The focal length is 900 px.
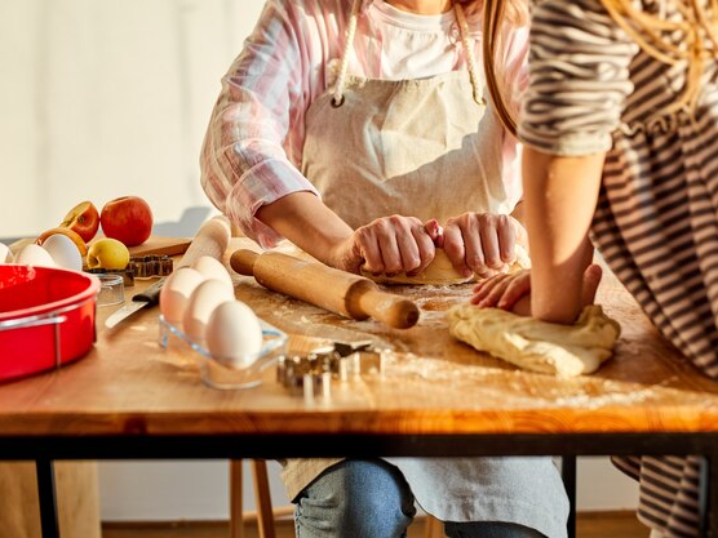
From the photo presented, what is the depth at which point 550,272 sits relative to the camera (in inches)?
33.8

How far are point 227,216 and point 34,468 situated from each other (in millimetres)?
733

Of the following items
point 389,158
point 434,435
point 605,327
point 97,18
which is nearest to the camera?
point 434,435

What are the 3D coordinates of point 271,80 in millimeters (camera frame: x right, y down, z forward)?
(-154, -333, 1586)

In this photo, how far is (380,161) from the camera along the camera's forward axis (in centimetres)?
166

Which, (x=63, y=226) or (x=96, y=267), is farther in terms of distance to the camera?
(x=63, y=226)

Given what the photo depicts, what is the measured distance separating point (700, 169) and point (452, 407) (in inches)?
12.5

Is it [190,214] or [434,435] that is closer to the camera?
[434,435]

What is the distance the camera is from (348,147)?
1665 millimetres

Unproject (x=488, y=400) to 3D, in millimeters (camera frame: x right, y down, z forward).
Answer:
(109, 111, 751)

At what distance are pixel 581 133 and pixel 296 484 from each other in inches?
24.5

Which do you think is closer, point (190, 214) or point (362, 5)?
point (362, 5)

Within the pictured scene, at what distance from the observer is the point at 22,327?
0.79 meters

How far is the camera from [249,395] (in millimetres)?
768

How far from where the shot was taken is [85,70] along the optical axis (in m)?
2.36

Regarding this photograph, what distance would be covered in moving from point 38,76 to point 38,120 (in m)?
0.11

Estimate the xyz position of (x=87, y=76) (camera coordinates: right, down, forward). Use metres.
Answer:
(-0.71, -0.50, 2.37)

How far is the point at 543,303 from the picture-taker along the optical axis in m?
0.89

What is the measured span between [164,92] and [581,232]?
1.75 meters

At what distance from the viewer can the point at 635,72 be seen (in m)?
0.81

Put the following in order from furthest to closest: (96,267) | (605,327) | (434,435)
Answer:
(96,267) → (605,327) → (434,435)

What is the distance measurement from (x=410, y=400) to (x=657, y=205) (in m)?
0.31

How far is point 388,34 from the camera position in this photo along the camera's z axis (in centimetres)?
168
